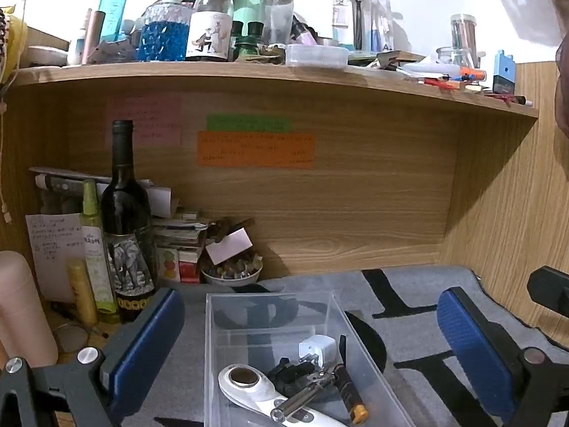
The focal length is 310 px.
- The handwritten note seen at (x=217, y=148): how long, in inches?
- Around 8.1 in.
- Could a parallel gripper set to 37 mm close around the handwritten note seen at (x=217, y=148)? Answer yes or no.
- No.
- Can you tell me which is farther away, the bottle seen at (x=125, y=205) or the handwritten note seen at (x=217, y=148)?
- The handwritten note.
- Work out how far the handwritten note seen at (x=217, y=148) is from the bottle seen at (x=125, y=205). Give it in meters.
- Around 0.217 m.
